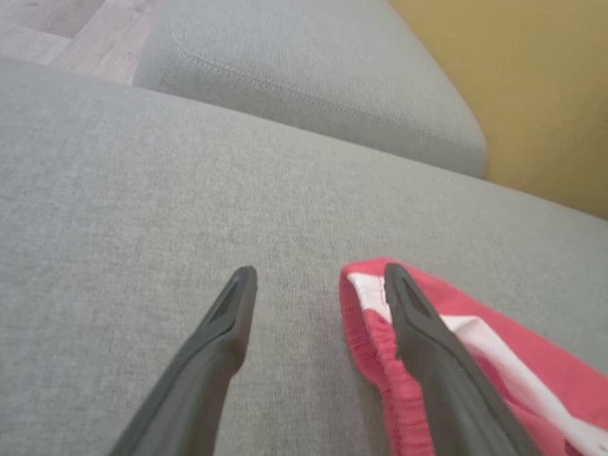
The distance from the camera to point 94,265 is 15cm.
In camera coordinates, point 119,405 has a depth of 12cm.
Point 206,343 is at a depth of 7cm.
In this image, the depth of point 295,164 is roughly 26cm.
